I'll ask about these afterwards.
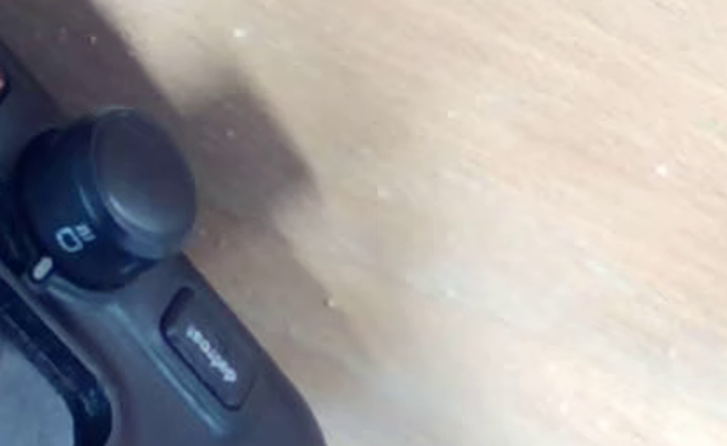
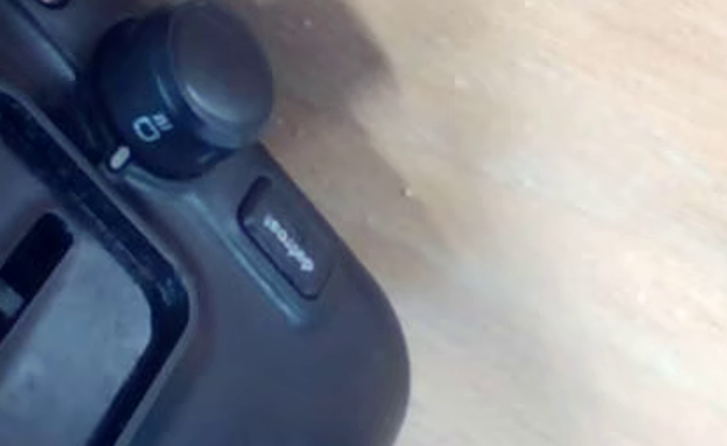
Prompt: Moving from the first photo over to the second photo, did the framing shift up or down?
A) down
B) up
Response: A) down

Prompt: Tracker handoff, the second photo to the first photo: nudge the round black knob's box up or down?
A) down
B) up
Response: A) down

